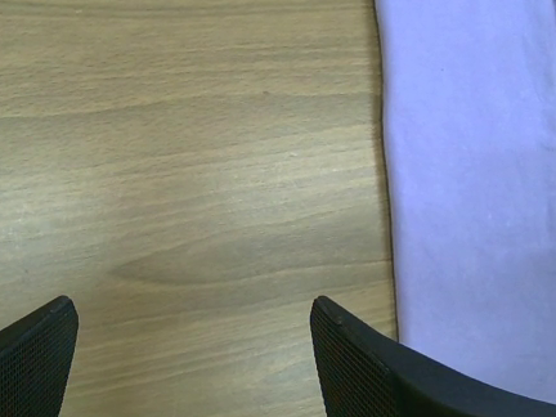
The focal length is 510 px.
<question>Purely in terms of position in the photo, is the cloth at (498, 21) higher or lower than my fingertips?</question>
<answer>higher</answer>
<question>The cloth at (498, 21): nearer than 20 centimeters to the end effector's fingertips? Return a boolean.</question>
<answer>false</answer>
